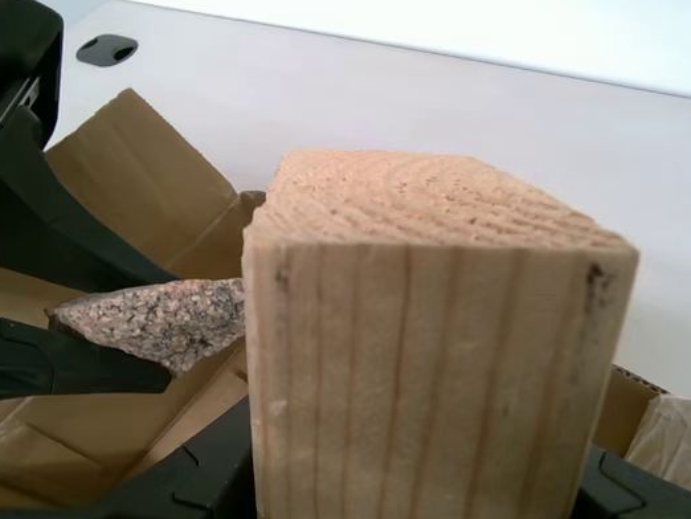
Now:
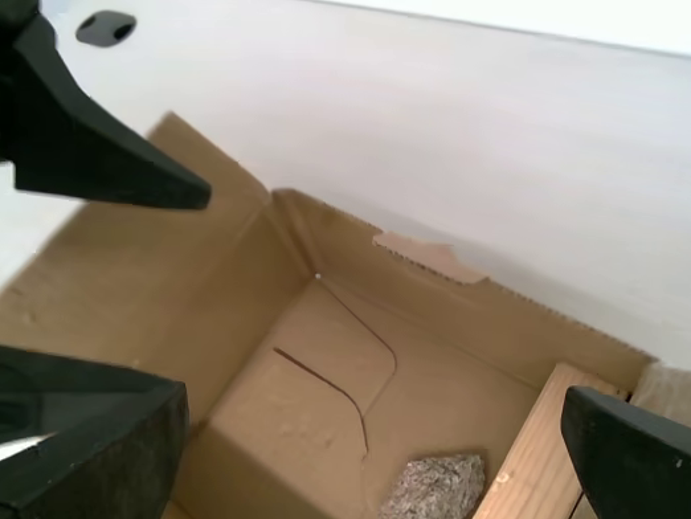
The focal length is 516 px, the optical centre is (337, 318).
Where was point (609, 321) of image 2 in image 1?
hidden
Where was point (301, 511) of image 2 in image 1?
out of view
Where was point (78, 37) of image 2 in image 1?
[79, 57]
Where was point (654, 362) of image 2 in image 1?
[662, 394]
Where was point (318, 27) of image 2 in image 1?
[316, 57]
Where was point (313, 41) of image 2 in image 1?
[309, 69]
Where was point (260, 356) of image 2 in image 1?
[218, 379]
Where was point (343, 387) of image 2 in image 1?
hidden
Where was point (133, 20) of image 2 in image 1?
[134, 44]
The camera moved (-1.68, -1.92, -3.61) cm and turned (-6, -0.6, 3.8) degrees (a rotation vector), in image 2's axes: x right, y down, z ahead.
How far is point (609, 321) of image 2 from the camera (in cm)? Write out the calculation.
In image 1: hidden, so can't triangulate
Estimated depth ~ 34.5 cm
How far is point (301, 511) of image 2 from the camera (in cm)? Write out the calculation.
In image 1: out of view, so can't triangulate
Estimated depth ~ 33.4 cm
